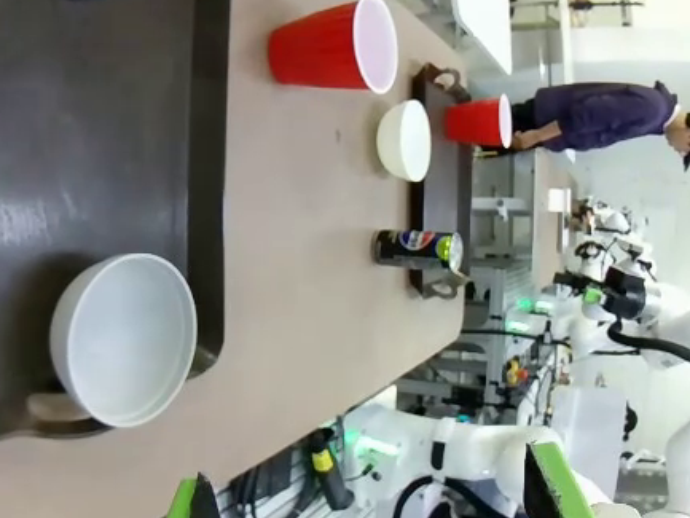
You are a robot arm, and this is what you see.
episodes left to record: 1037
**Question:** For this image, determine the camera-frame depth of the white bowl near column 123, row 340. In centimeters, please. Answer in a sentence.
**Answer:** The camera's distance to the white bowl near column 123, row 340 comes out to 39.9 centimeters.

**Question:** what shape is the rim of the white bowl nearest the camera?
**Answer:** roughly round

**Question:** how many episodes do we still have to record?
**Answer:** There are 1037 episodes left to record.

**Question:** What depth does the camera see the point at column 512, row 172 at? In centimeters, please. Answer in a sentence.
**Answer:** The picture puts the point at column 512, row 172 at a depth of 351.8 centimeters.

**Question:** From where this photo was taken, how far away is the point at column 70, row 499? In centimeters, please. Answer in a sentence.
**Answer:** The picture puts the point at column 70, row 499 at a depth of 37.8 centimeters.

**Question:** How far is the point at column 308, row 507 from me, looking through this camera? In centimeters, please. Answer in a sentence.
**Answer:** The range from the camera to the point at column 308, row 507 is 98.2 centimeters.

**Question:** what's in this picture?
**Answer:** A sideways view of a lab table with dark trays, white bowls, red cups and a drink can on it, with robot arms and a person in the background.

